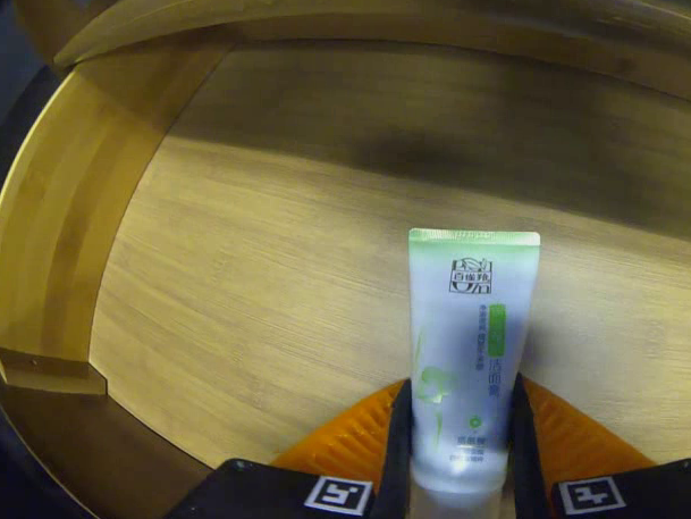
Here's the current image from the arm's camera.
(1) the point at (x=584, y=365) vs the open drawer at (x=234, y=271), which is further away
Return JSON.
Solution: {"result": "open drawer at (x=234, y=271)"}
(2) quick check: the point at (x=194, y=83) or the point at (x=277, y=470) closer to cam? Return JSON.
Solution: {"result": "point at (x=277, y=470)"}
(3) Of the point at (x=565, y=363) and the point at (x=217, y=227), which one is farther from the camera? Return JSON.
Solution: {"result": "point at (x=217, y=227)"}
